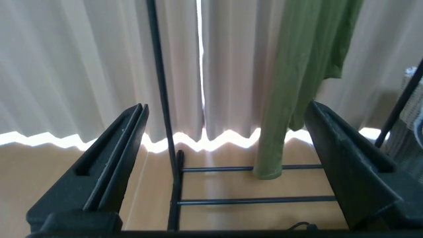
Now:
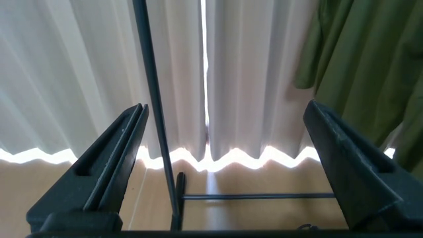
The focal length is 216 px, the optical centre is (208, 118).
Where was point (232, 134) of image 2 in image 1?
[226, 117]
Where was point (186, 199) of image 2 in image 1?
[184, 172]
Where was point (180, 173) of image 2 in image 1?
[180, 150]
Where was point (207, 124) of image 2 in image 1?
[203, 109]
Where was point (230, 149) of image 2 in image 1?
[224, 130]
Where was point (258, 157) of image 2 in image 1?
[248, 137]
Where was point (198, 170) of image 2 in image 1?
[195, 150]
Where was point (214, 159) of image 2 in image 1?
[210, 139]
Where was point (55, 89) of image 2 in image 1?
[68, 76]
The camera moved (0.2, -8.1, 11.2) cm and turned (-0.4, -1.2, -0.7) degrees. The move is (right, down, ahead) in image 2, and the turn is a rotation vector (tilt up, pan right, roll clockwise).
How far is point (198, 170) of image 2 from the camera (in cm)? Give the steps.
Match in image 1: (195, 150)
Lens distortion: small
Without the rotation = (195, 150) rotated by (0.4, 1.2, 0.7) degrees = (199, 148)
Disparity in y = 148 − 170 = -22 px
Pixels from centre = 148 − 118 = 30 px
Depth = (focal length × move down − pixels from centre × move ahead) ÷ disparity = (216 × (-8.1) − 30 × 11.2) ÷ (-22) = (-1749.6 − 336) ÷ (-22) = -2085.6 ÷ (-22) = 94.8 cm
